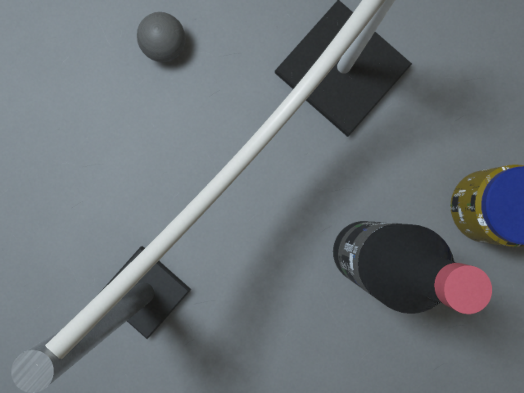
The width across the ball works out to 2 inches.
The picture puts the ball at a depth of 22 inches.
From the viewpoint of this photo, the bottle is 15 inches away.
